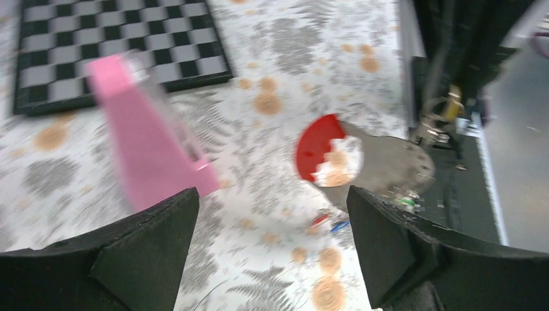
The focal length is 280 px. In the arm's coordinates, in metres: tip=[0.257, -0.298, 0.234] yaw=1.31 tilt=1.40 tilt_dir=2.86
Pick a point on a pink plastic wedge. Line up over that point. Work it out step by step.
Pink plastic wedge: pixel (162, 163)
Spot straight below the gripper: (257, 263)
Error right in the image ~ -0.101 m
Error up in the image ~ 0.077 m
Image right, in the arm's axes = (cos(yaw), sin(yaw)) = (cos(1.31), sin(1.31)) = (0.258, 0.966)
Image up, in the arm's axes = (-sin(yaw), cos(yaw)) = (-0.966, 0.258)
Move = error right * image right + error up * image up = -0.101 * (0.258, 0.966) + 0.077 * (-0.966, 0.258) = (-0.100, -0.078) m
New position = tip + move = (0.257, -0.298) + (-0.100, -0.078) = (0.157, -0.376) m
Distance to move = sqrt((-0.100)**2 + (-0.078)**2) = 0.127 m
Already lined up (within 0.02 m)? 0.127 >= 0.02, so no
